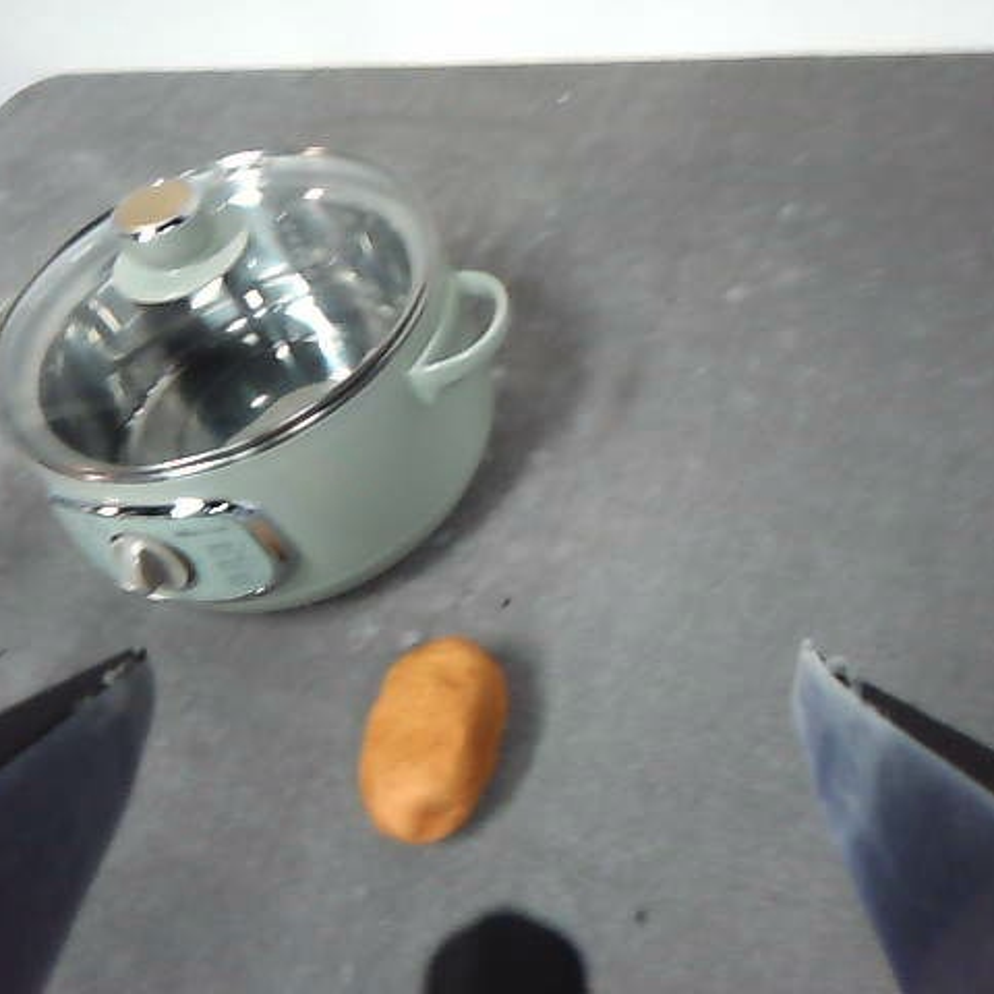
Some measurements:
**Question:** How far is the knob near (x=150, y=568) beyond where the jaws currently end, along the gripper axis?
**Answer:** 285 mm.

**Question:** How far is the potato beyond where the jaws currently end, along the gripper axis?
**Answer:** 220 mm.

**Question:** Operator question: is the potato on the right of the gripper? (Y/N)
**Answer:** N.

**Question:** Is the knob near (x=150, y=568) left or right of the gripper, and by how much?
**Answer:** Left: 162 mm.

**Question:** camera image wise should i go up or down to be aiming at the potato
**Answer:** Down.

